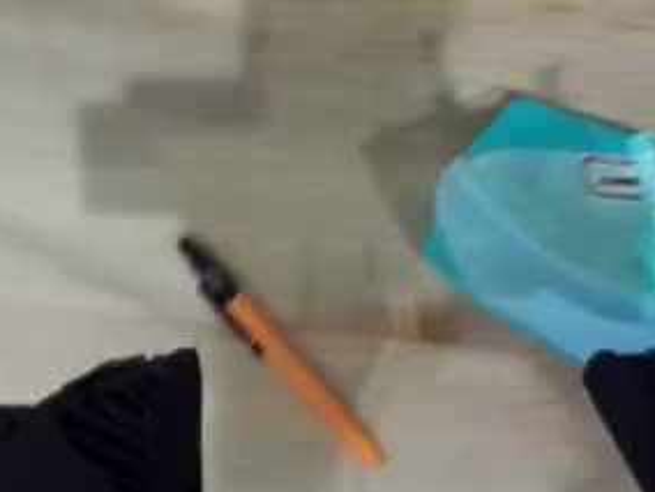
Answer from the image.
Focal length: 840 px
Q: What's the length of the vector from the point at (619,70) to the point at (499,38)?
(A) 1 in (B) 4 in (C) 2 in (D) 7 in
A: C
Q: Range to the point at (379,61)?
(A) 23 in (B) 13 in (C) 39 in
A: B
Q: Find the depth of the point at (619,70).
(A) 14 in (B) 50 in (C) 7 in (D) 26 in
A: A
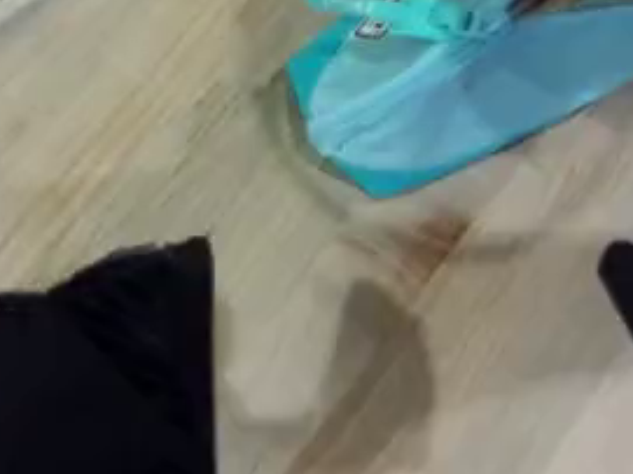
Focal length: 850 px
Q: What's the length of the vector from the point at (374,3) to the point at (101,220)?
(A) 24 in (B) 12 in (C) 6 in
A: C
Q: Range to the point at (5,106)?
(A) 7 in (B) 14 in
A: B
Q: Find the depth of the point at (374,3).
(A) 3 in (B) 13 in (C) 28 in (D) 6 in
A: B
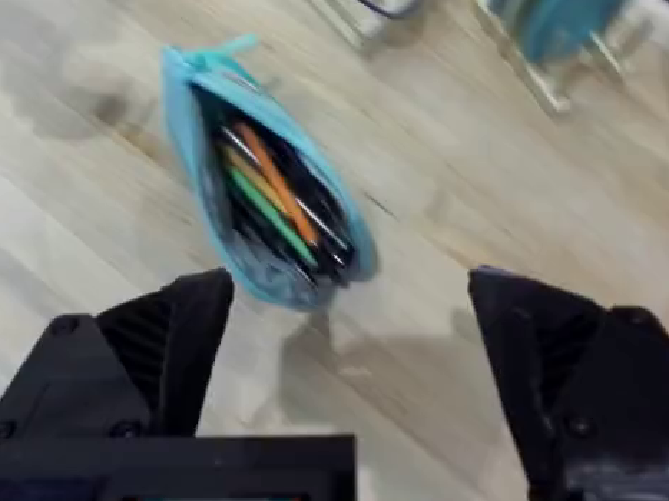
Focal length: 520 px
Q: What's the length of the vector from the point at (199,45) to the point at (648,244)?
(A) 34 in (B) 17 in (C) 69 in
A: B
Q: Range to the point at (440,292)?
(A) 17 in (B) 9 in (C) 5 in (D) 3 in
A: A
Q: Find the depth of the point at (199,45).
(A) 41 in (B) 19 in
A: B
